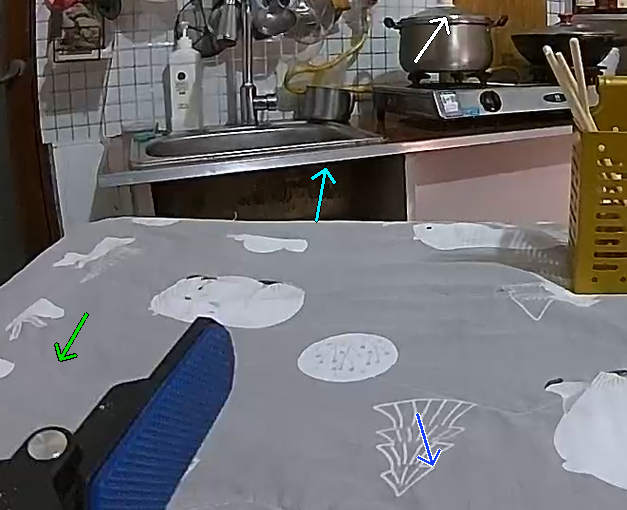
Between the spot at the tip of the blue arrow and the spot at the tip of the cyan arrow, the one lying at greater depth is the spot at the tip of the cyan arrow.
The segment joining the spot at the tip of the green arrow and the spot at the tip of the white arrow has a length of 125 cm.
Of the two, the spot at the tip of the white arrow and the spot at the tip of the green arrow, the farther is the spot at the tip of the white arrow.
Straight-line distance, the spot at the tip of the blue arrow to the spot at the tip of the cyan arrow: 100 cm.
